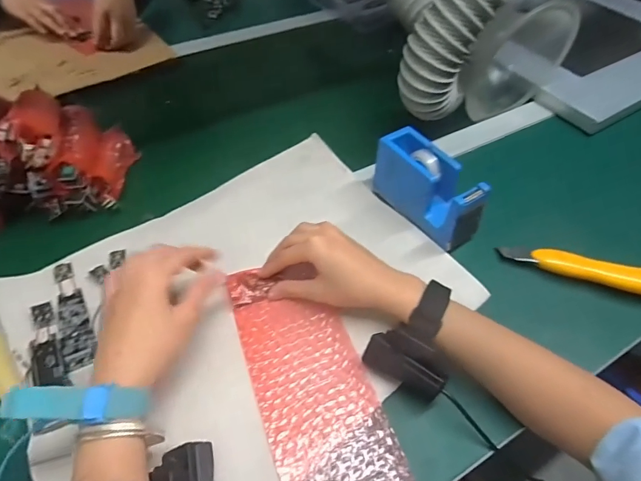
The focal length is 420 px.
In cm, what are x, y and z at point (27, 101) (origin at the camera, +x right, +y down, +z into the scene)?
(-31.9, -15.3, 48.8)

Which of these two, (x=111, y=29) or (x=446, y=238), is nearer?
(x=446, y=238)

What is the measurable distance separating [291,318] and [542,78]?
52.1 cm

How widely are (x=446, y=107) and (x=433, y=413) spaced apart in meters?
0.364

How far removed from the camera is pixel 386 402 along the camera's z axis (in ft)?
1.161

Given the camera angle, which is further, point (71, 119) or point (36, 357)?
point (71, 119)

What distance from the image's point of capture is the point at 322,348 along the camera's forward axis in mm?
380

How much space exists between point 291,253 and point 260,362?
10.4cm

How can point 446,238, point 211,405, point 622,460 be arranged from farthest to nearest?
point 446,238
point 211,405
point 622,460

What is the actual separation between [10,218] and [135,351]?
1.058 feet

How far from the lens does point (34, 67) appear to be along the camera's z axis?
720mm

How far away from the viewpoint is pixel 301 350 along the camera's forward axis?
382 millimetres

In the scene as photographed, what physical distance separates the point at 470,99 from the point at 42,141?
0.525m

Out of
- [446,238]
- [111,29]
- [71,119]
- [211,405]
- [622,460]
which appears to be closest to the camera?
[622,460]

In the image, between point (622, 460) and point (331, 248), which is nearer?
point (622, 460)

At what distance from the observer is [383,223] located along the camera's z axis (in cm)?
48.9

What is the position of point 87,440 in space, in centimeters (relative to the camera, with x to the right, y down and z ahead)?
(-14.8, 12.8, 27.9)

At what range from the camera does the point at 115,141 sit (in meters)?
0.555

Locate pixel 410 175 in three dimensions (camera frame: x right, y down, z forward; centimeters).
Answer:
(9.8, -6.9, 43.8)

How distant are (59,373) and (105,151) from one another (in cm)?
27.9

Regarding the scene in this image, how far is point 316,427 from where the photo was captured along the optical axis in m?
0.336

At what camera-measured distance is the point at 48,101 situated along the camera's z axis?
1.681 feet

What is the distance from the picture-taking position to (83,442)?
280 millimetres
